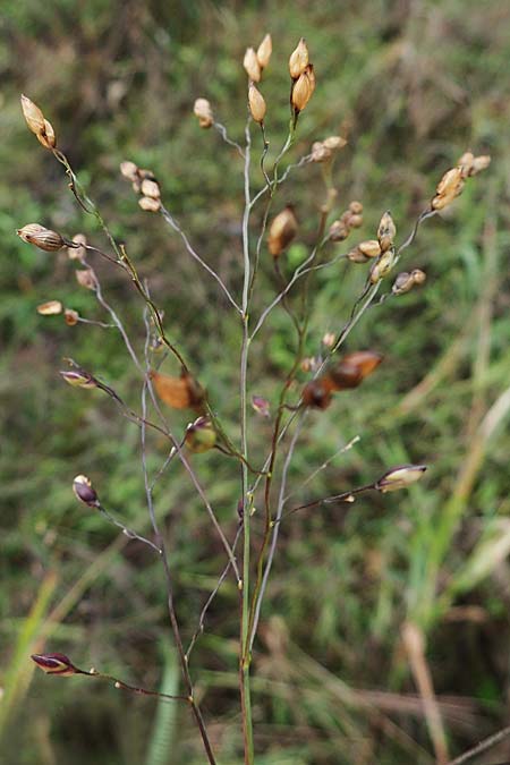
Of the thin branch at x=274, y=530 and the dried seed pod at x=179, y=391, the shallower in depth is the dried seed pod.
